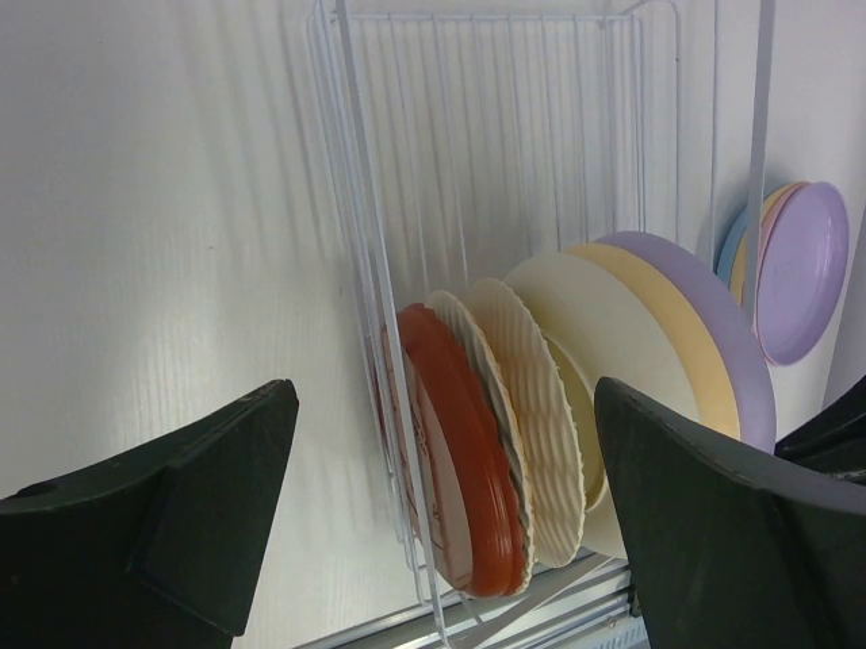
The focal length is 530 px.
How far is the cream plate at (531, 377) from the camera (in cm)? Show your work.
True span ≈ 14.6 cm
Edges: (496, 280), (574, 556)
Span in the image = √((574 - 496)² + (556 - 280)²) = 287 px
Depth = focal length × true span / span in the image = 530 × 14.6 / 287 = 27.0 cm
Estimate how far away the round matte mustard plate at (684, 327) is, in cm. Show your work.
True span ≈ 12.1 cm
Edges: (603, 243), (738, 419)
Span in the image = √((738 - 603)² + (419 - 243)²) = 222 px
Depth = focal length × true span / span in the image = 530 × 12.1 / 222 = 28.9 cm
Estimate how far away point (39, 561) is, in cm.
6.3
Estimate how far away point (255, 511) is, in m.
0.123
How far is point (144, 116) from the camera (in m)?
0.282
